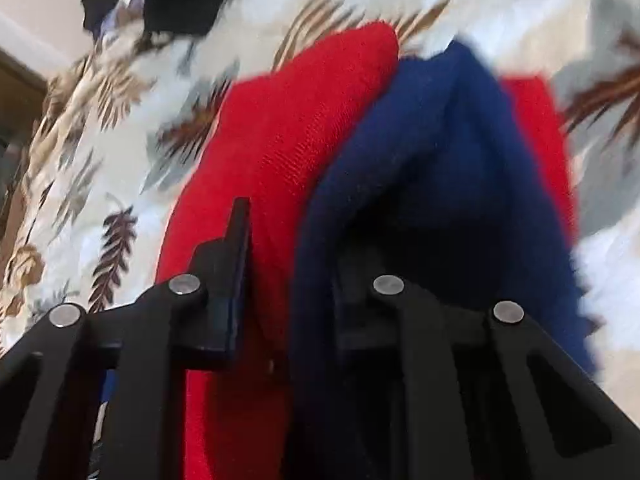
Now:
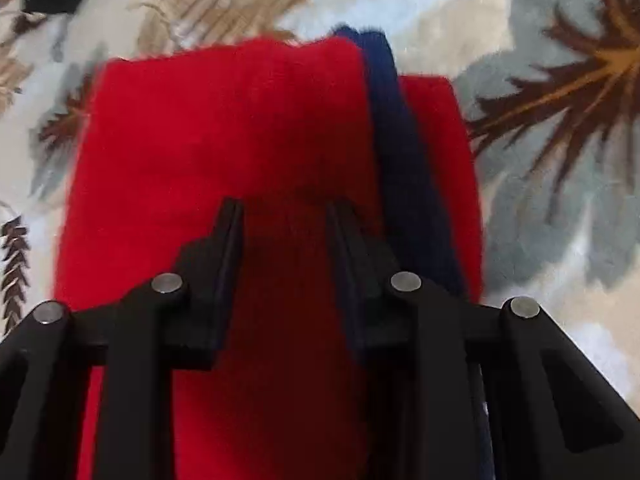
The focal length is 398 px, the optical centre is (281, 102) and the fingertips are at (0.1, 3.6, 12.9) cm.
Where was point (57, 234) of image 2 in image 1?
[166, 225]
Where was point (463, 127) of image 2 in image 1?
[557, 114]
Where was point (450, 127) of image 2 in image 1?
[546, 115]
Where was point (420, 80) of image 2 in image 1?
[524, 81]
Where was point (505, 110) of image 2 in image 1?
[588, 99]
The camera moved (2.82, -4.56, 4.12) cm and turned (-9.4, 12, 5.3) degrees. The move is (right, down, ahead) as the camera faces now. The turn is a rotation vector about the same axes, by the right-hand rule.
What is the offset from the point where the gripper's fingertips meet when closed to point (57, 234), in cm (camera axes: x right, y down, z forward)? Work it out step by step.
Match in image 1: (166, 225)
Lens distortion: too large to triangulate
Estimated depth ~ 27.4 cm
Right of the camera ~ -18.2 cm
Down from the camera ~ 10.8 cm
Offset = (right, down, depth) - fingertips = (-18.2, 10.8, 27.4) - (0.1, 3.6, 12.9) = (-18.3, 7.2, 14.5) cm
Is that point where the fingertips would close? no
